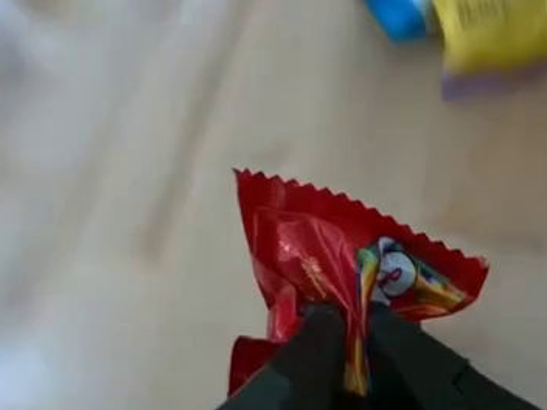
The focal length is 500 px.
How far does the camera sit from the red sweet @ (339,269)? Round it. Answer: Approximately 11 cm.
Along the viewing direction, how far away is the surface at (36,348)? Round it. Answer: Approximately 17 cm.
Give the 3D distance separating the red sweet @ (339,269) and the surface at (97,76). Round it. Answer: Approximately 19 cm.
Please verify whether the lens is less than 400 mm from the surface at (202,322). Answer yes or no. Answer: Yes.
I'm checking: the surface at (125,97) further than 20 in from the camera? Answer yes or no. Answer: No.
